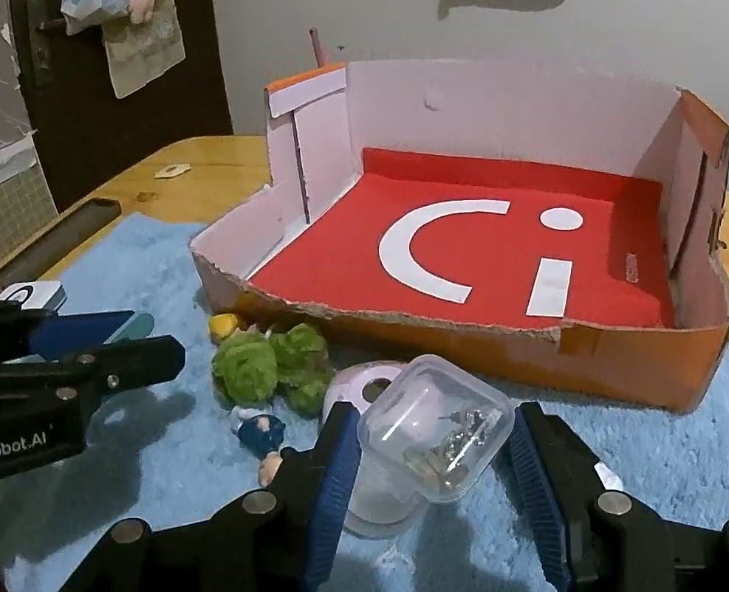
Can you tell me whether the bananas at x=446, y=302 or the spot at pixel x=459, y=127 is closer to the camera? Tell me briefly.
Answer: I don't see any bananas in this image.
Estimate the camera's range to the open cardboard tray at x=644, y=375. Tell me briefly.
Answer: Estimated at 159 millimeters.
